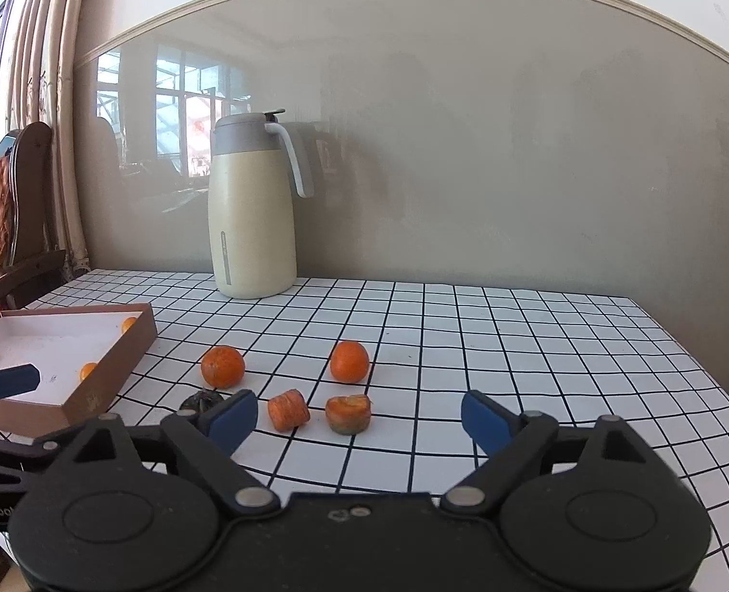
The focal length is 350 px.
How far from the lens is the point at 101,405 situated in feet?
0.853

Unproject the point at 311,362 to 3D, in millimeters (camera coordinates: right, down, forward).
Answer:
(-55, 69, 365)

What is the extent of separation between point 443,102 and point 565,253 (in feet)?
1.056

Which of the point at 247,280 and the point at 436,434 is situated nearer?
the point at 436,434

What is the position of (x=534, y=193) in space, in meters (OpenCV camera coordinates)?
(0.275, -0.168, 0.522)

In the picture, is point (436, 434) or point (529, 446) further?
point (436, 434)

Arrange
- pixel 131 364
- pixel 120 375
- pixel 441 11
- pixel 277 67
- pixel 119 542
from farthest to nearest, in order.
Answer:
1. pixel 277 67
2. pixel 441 11
3. pixel 131 364
4. pixel 120 375
5. pixel 119 542

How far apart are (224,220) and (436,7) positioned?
19.02 inches

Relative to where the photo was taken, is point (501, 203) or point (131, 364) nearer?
point (131, 364)

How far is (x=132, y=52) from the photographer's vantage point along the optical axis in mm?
528

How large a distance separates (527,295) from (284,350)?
0.380 m

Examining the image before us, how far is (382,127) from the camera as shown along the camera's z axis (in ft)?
1.740

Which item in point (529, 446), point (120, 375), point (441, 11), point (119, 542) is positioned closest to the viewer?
point (119, 542)

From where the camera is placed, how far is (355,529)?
0.049 meters

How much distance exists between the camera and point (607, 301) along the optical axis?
0.508 meters

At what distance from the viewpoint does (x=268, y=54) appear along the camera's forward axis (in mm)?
509

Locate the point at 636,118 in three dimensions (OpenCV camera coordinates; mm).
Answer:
(471, -314, 429)

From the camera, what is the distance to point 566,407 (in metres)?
0.283

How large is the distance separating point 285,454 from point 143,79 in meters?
0.777

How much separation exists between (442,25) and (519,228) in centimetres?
36.3

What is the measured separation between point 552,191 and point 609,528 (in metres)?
0.584

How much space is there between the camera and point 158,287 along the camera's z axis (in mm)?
575

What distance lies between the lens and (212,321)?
0.453 meters
